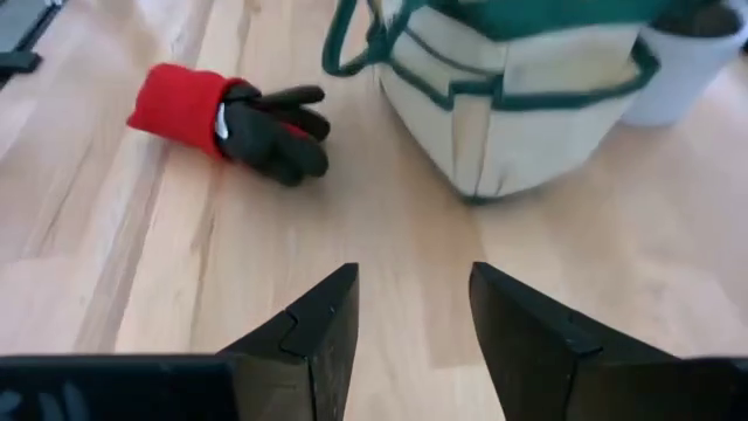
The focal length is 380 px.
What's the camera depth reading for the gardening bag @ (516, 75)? 18.3 cm.
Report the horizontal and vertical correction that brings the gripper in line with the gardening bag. Right by 5.8 cm / up by 5.4 cm.
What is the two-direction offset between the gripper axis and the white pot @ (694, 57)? Right by 21.6 cm / up by 6.5 cm.
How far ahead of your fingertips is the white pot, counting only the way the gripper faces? 19.3 cm.
